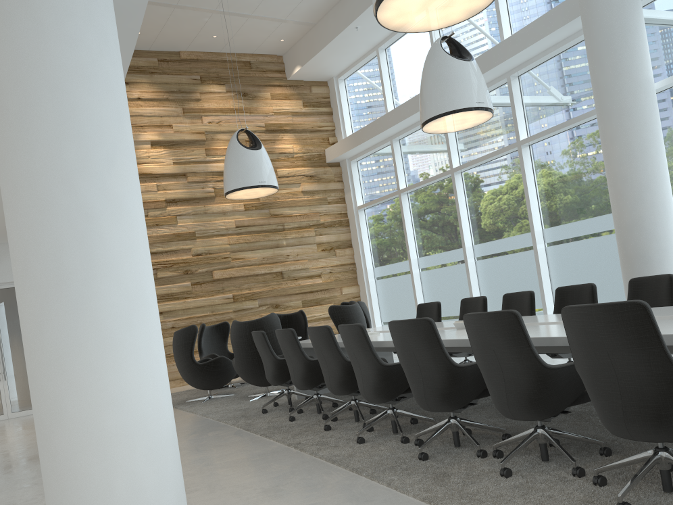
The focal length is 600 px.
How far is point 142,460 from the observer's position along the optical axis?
9.14 feet

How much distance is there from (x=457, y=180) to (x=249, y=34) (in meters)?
5.17

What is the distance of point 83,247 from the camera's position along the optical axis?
110 inches

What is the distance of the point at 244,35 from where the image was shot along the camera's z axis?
483 inches

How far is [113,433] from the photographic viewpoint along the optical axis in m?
2.73

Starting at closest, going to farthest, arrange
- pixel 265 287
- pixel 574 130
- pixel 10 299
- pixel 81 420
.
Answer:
pixel 81 420, pixel 574 130, pixel 10 299, pixel 265 287

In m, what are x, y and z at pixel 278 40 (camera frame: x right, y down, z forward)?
(-1.19, -4.37, 12.72)

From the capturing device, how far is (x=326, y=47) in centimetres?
1210

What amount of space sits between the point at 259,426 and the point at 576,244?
5.45 metres

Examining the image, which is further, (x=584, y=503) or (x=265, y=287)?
(x=265, y=287)

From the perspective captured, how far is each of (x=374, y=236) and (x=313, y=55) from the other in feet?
13.0

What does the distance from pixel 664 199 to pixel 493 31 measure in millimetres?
4380

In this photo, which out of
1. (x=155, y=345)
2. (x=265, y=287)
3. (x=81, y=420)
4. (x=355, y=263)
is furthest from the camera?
(x=355, y=263)

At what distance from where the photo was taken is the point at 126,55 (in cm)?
433

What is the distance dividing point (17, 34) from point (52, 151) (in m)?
0.57

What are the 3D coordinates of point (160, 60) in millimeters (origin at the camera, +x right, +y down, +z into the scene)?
(-3540, -3845, 12345)

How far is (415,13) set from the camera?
14.3 feet

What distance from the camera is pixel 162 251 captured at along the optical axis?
38.7 ft

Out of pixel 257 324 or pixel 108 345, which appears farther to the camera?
pixel 257 324

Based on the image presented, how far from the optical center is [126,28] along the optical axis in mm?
3959

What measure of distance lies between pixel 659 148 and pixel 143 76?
30.8 feet

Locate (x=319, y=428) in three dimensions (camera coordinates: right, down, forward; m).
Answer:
(-0.16, 1.65, 5.51)

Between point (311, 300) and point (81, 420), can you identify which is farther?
point (311, 300)
